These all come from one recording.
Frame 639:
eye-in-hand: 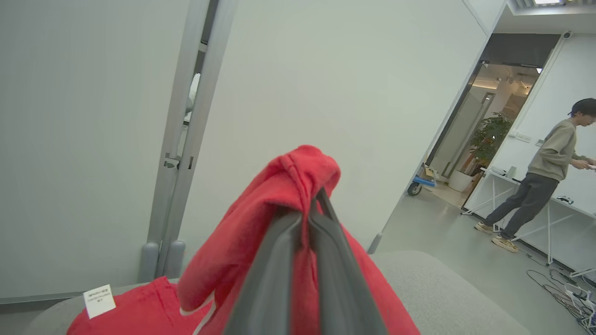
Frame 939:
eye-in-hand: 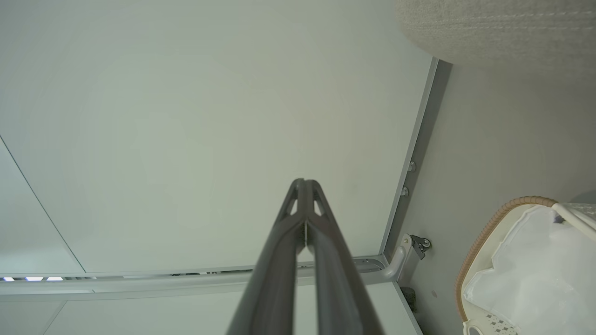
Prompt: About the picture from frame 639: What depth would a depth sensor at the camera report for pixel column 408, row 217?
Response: 8ft

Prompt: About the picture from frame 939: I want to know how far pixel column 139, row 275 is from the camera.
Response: 3ft

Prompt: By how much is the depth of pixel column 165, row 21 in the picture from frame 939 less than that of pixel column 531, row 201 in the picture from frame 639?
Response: 6ft

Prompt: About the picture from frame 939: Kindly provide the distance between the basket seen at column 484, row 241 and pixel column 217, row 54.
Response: 2ft

